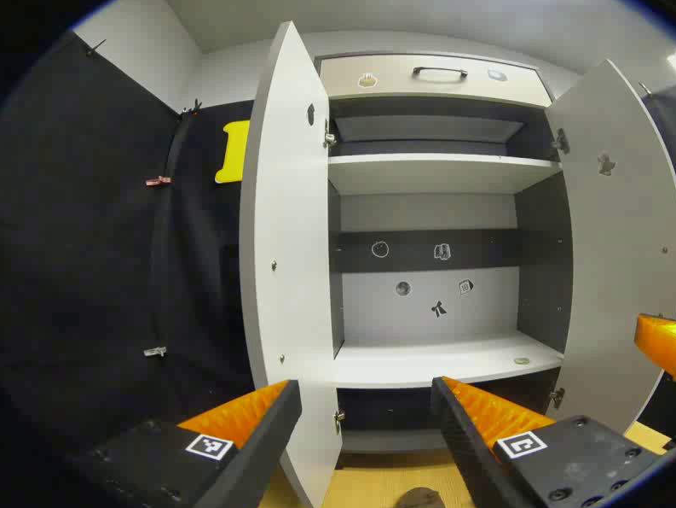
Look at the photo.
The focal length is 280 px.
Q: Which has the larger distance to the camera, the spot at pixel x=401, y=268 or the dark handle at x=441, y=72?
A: spot at pixel x=401, y=268
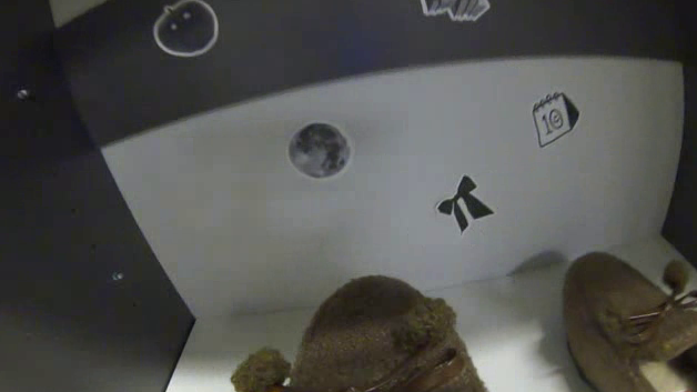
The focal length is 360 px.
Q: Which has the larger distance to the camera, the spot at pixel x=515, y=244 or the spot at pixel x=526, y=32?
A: spot at pixel x=515, y=244
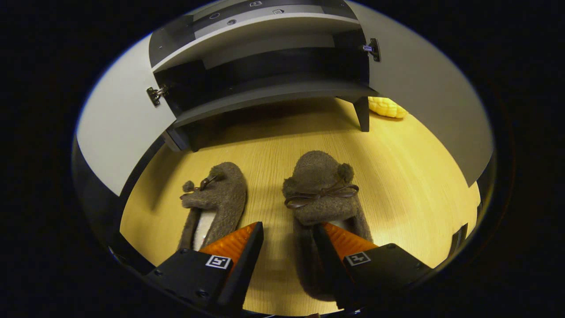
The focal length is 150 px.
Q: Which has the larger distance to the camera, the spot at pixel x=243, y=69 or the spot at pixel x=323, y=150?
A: spot at pixel x=243, y=69
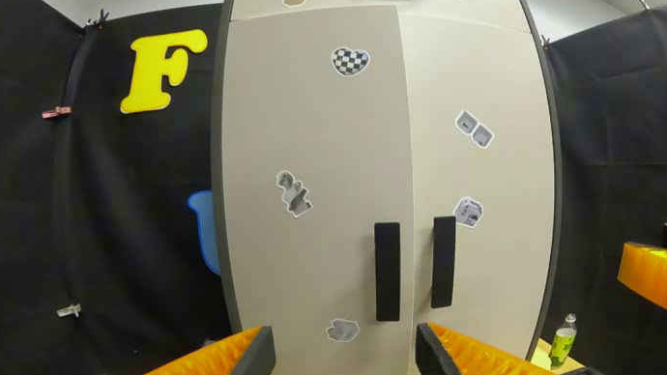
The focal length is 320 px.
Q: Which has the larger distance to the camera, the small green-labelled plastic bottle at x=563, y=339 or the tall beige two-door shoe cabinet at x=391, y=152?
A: small green-labelled plastic bottle
